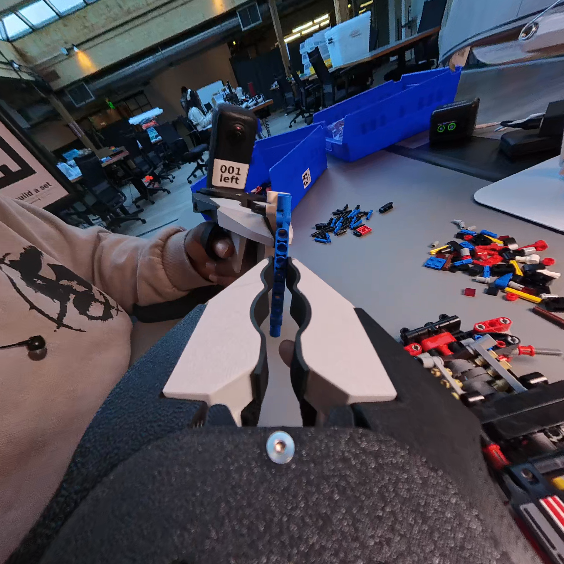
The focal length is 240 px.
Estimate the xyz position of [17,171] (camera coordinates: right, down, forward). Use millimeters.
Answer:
(-629, -261, 562)

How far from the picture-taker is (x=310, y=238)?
1.290 feet

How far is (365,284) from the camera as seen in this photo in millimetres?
278

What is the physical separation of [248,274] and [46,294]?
29.8cm

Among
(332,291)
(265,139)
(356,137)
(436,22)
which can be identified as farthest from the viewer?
(436,22)

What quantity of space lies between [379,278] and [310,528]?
0.266 metres

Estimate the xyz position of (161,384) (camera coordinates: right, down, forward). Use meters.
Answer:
(-0.034, 0.028, 0.066)

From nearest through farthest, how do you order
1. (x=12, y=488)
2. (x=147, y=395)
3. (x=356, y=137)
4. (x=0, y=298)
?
1. (x=147, y=395)
2. (x=12, y=488)
3. (x=0, y=298)
4. (x=356, y=137)

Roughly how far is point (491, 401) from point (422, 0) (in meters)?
6.643

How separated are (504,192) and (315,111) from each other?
483.6cm

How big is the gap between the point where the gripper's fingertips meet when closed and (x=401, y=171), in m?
0.436

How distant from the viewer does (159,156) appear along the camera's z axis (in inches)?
174.52

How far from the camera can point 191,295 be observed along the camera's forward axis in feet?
1.167

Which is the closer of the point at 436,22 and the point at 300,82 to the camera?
the point at 436,22

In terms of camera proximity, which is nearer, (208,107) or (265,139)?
(265,139)

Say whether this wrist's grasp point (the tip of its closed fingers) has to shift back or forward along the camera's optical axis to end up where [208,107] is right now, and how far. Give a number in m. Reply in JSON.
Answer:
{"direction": "forward", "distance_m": 3.775}

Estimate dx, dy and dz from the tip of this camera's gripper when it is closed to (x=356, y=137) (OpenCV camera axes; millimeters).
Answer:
(172, -321, 395)

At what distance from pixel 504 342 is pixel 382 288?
0.386ft

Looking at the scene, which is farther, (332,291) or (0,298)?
(0,298)

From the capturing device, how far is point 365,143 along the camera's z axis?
22.15 inches

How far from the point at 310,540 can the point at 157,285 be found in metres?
0.359

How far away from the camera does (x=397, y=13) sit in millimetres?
4665

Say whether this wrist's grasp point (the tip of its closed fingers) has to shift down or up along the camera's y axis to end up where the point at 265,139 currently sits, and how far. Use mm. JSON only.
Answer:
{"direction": "up", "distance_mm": 373}

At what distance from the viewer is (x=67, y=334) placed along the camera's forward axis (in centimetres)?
26.2

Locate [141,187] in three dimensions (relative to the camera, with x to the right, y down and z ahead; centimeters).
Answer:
(-247.3, -167.0, 417.2)

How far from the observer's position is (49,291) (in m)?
0.276

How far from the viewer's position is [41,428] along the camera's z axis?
199 millimetres
